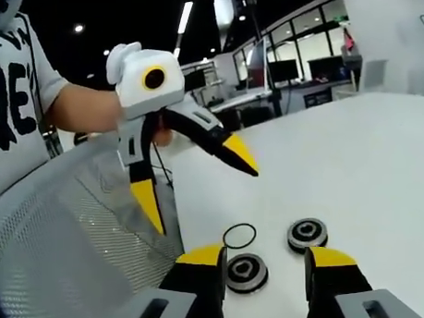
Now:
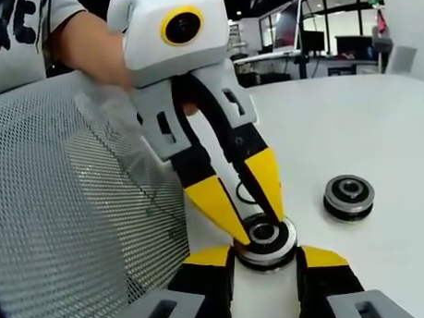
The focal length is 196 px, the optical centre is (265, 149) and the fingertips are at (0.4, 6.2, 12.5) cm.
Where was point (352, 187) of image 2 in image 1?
[307, 228]
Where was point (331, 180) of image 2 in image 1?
[293, 224]
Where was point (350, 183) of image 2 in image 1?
[306, 226]
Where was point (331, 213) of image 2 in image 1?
[294, 249]
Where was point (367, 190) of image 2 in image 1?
[320, 229]
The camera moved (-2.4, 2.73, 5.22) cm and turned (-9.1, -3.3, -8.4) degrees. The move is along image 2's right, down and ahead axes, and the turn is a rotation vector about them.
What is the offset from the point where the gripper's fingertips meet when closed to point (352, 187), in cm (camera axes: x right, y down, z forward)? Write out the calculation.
In image 1: (307, 228)
Lens distortion: too large to triangulate
Estimated depth ≈ 14.5 cm
Right of the camera ≈ 7.0 cm
Down from the camera ≈ 3.1 cm
From the fingertips = (right, down, depth) - fingertips = (7.0, 3.1, 14.5) - (0.4, 6.2, 12.5) = (6.6, -3.1, 2.0) cm
Between the fingers? no
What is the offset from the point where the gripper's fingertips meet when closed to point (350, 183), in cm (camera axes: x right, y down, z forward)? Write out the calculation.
In image 1: (306, 226)
Lens distortion: too large to triangulate
Estimated depth ≈ 14.7 cm
Right of the camera ≈ 6.9 cm
Down from the camera ≈ 2.8 cm
From the fingertips = (right, down, depth) - fingertips = (6.9, 2.8, 14.7) - (0.4, 6.2, 12.5) = (6.5, -3.4, 2.2) cm
Between the fingers? no
